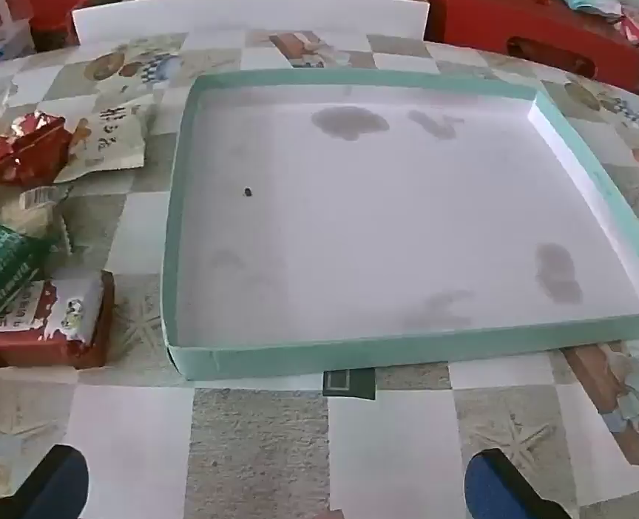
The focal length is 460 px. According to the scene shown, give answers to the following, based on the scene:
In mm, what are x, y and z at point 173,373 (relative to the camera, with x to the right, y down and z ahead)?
(-68, 53, 200)

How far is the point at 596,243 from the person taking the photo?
275 millimetres

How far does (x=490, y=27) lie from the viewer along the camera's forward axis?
50.1 centimetres

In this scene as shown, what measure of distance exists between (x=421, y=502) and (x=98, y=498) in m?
0.140

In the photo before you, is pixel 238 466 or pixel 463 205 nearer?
pixel 238 466

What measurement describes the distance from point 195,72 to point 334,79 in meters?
0.126

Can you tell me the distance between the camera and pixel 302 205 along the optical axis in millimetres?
269

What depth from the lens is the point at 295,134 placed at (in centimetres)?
31.5

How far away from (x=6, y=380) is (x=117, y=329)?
68 millimetres

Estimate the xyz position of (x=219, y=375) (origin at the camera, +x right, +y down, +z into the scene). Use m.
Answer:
(-0.044, 0.051, 0.193)

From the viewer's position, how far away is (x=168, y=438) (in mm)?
180

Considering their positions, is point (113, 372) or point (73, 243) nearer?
point (113, 372)

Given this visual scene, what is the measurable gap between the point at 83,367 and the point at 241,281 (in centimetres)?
9.1

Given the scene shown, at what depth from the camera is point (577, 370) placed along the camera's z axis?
0.710 feet

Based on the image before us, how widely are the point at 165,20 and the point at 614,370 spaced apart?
1.695ft

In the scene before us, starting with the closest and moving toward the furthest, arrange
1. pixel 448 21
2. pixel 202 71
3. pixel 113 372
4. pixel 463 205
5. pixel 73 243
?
pixel 113 372, pixel 73 243, pixel 463 205, pixel 202 71, pixel 448 21

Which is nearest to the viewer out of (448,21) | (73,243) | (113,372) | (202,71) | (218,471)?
(218,471)

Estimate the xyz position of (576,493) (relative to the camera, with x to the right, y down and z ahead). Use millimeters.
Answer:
(129, 107, 174)

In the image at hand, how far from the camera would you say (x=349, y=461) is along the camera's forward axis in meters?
0.181

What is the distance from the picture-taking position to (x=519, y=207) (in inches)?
11.33

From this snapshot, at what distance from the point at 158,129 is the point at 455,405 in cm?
27.3

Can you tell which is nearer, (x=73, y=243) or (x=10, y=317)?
(x=10, y=317)

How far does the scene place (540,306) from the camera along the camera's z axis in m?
0.237
